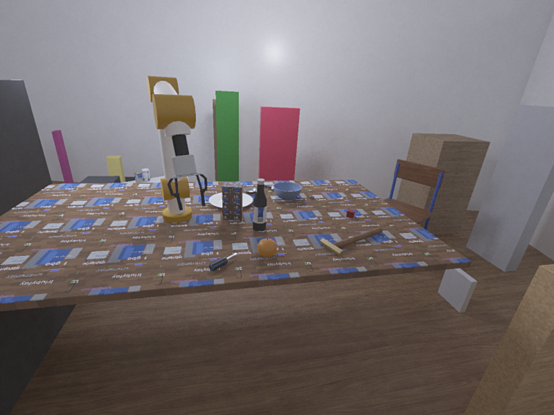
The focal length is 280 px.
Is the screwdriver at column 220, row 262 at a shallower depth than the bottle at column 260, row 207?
yes
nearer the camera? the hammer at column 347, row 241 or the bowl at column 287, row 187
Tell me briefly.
The hammer is closer.
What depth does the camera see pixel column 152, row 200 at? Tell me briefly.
It's 1494 millimeters away.
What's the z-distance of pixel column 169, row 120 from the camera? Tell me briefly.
Approximately 827 millimeters.
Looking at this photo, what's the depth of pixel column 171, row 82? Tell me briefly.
1146 millimeters from the camera.
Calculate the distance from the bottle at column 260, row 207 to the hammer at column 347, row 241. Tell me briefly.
My estimate is 394 millimeters.
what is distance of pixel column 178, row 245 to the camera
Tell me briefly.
Approximately 1104 millimeters.
